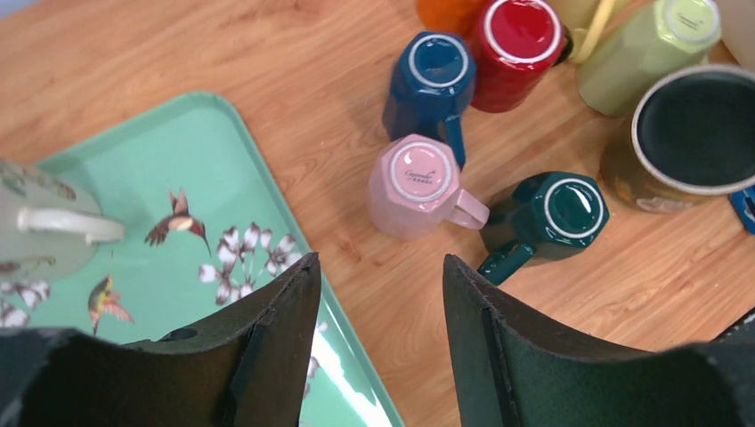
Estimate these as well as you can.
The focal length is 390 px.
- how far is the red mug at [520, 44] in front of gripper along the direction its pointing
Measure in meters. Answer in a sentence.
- Only counting the approach direction, the red mug at [520, 44] is forward of the fingertip plane by 0.258 meters.
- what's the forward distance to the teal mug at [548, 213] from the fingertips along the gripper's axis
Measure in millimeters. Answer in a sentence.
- Counting only the direction the gripper points, the teal mug at [548, 213] is ahead of the jaw tips by 106 millimeters.
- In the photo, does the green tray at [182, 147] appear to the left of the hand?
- yes
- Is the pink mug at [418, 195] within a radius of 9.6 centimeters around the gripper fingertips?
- no
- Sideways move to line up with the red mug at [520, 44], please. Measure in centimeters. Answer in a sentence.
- The arm's lateral step to align the jaws with the red mug at [520, 44] is 12.3 centimeters to the right.
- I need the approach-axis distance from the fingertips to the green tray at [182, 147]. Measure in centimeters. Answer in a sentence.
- Projected onto the approach axis, the distance from the fingertips to the green tray at [182, 147] comes to 22.6 centimeters.
